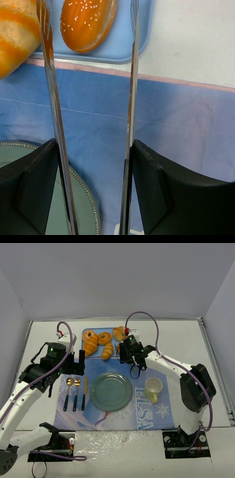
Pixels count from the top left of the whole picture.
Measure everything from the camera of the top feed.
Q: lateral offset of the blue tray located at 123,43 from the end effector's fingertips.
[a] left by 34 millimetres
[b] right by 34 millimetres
[b]
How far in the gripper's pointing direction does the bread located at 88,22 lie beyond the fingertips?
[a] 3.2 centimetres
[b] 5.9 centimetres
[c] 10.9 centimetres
[c]
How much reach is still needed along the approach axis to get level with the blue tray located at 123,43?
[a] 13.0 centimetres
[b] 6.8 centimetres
[a]
